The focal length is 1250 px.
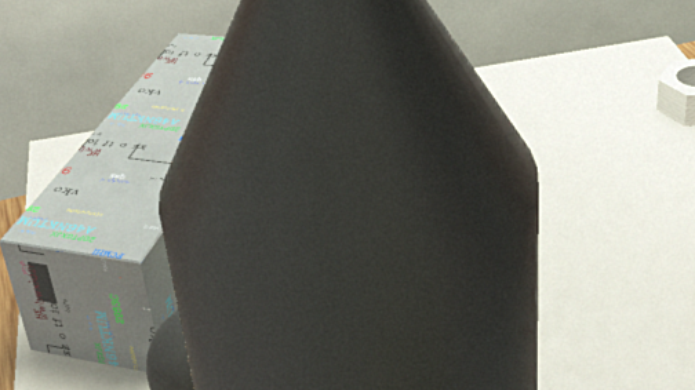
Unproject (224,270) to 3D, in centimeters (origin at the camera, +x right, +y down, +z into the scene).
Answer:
(-2.6, 1.6, 26.4)

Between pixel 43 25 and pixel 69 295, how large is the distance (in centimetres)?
29.9

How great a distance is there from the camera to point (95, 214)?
57.4 centimetres

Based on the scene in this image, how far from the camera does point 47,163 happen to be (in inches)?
29.18

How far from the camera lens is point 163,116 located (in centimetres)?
64.2

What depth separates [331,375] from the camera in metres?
0.268

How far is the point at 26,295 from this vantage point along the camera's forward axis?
580mm

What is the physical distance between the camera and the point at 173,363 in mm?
519

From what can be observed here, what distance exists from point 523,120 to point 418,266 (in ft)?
1.613

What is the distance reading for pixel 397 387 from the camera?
0.271m

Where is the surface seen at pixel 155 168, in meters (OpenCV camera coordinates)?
(-0.093, -0.013, 0.602)

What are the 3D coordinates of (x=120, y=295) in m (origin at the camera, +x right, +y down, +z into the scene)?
(-0.102, 0.045, 0.559)

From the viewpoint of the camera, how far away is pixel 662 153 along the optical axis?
699mm

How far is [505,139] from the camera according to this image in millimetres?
277
